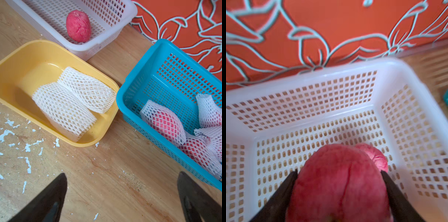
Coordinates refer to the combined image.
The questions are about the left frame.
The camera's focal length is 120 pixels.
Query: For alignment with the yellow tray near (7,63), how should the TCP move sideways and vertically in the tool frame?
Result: Left by 238 mm, then up by 51 mm.
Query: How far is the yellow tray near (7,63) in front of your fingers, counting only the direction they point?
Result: Around 199 mm.
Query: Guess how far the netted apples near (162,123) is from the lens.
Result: Around 284 mm.
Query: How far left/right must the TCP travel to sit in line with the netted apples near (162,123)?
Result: Right by 89 mm.
